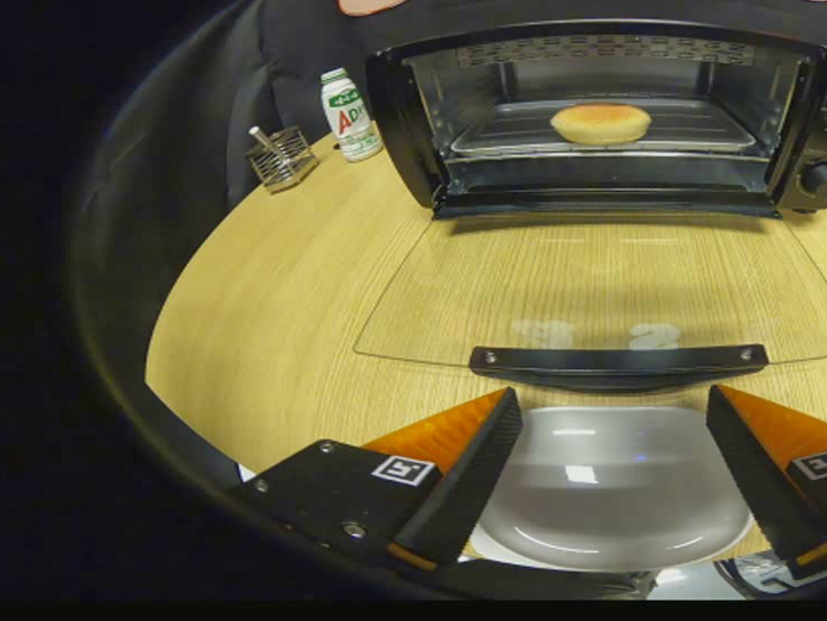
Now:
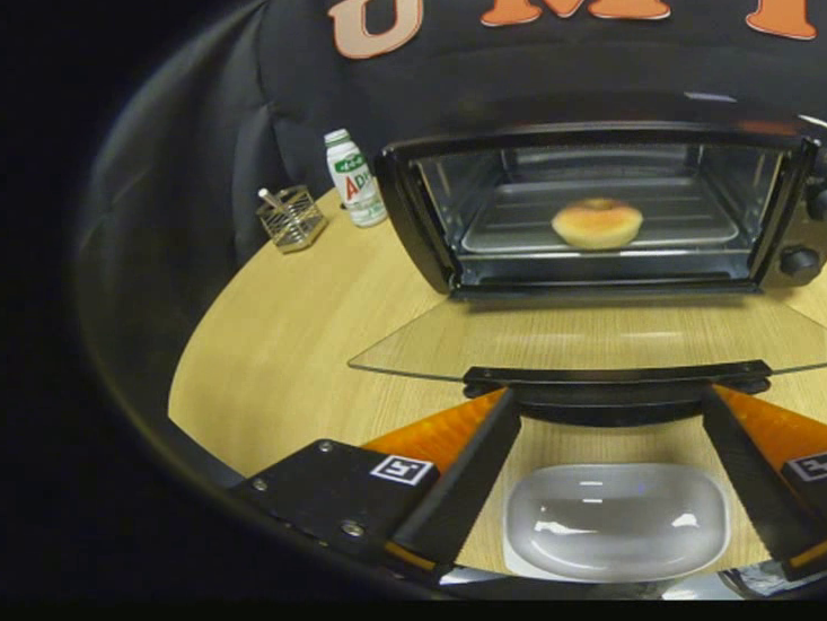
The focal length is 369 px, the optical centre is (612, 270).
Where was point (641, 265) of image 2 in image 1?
[648, 170]
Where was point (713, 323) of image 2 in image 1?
[729, 246]
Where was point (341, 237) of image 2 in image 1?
[330, 173]
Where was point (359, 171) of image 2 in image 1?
[353, 104]
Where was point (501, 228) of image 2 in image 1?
[495, 136]
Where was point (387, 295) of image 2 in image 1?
[368, 220]
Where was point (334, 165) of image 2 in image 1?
[329, 101]
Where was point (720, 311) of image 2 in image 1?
[736, 233]
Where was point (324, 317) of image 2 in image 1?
[303, 248]
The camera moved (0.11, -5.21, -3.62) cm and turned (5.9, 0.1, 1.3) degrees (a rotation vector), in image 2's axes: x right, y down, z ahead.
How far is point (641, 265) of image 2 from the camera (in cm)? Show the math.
Same point in image 1: (648, 170)
Lens distortion: too large to triangulate
Depth by eye ~ 32.5 cm
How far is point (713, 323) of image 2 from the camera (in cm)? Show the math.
Same point in image 1: (729, 246)
Lens distortion: too large to triangulate
Depth by eye ~ 32.6 cm
